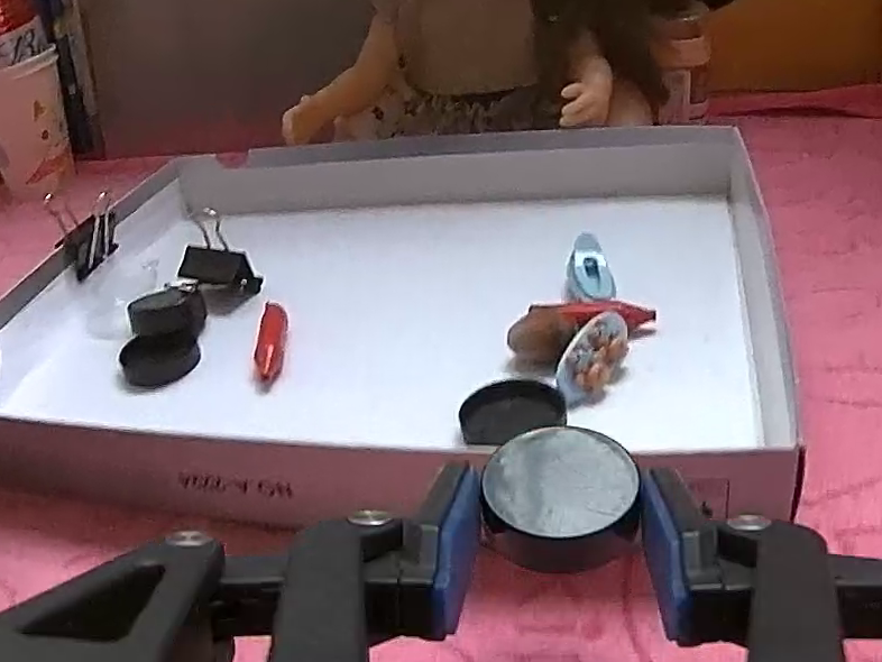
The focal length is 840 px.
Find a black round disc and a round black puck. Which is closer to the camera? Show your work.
Black round disc: at (147, 359), depth ≈ 29.9 cm
Round black puck: at (521, 405), depth ≈ 26.5 cm
Depths: 26.5 < 29.9
Closer: round black puck
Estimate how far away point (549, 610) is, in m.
0.200
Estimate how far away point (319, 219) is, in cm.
41.5
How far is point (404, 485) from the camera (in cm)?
21.0
